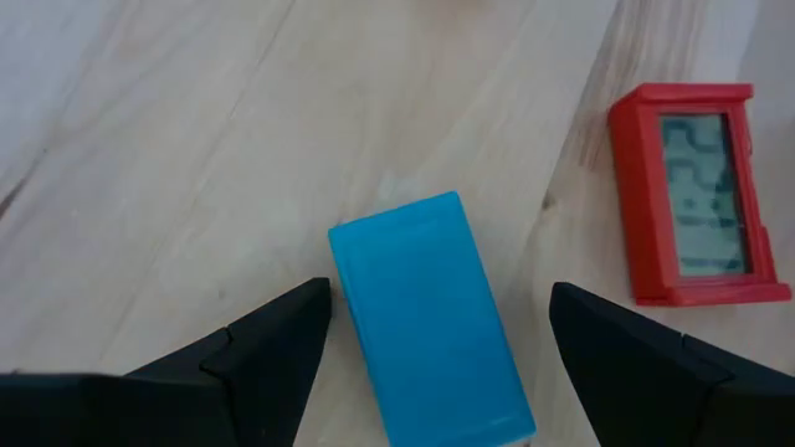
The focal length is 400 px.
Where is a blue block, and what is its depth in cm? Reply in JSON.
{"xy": [432, 316], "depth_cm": 9.4}
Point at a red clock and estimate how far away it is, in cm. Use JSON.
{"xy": [693, 193], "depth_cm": 11.0}
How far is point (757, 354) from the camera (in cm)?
11.8
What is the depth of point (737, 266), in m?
0.107
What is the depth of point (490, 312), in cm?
9.5
